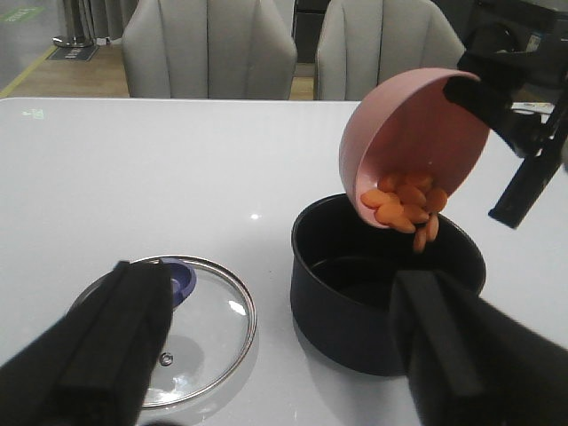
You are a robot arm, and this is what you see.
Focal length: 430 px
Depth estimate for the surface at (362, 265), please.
49.1 centimeters.
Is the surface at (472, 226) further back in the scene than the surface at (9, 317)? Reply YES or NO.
YES.
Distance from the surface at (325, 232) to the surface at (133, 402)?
39.6 centimeters.
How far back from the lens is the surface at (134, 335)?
8.1 centimeters.
